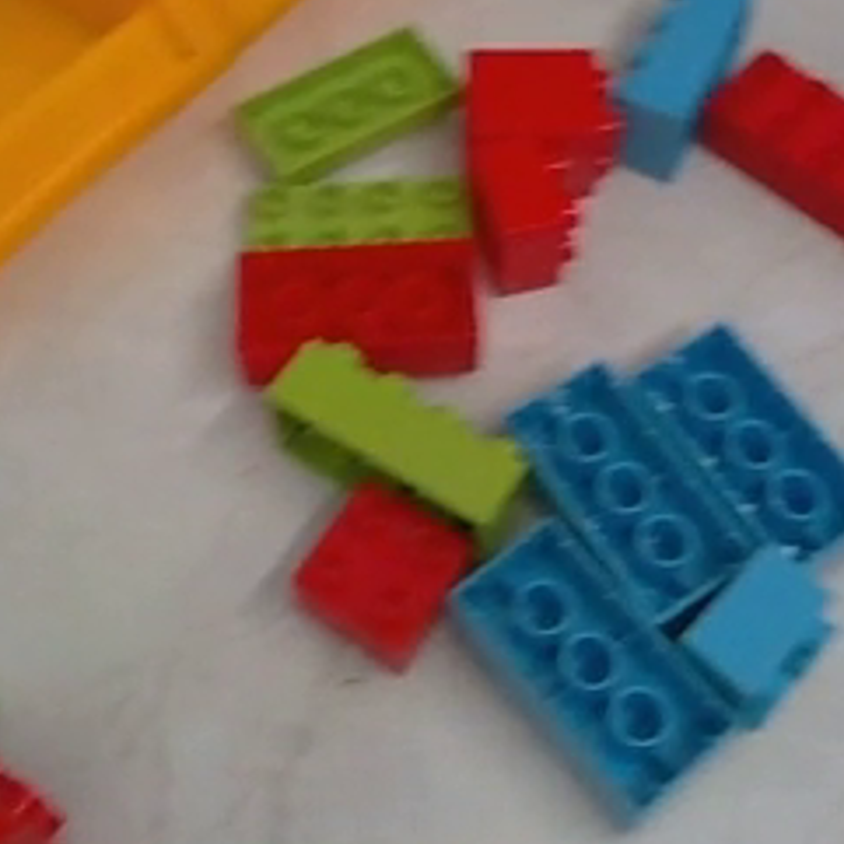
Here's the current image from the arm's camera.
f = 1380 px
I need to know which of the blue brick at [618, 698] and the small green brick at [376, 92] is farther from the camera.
the small green brick
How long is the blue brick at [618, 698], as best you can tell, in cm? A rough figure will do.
6 cm
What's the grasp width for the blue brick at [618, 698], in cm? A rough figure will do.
3 cm
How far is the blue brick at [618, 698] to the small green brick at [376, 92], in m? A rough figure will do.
0.20 m
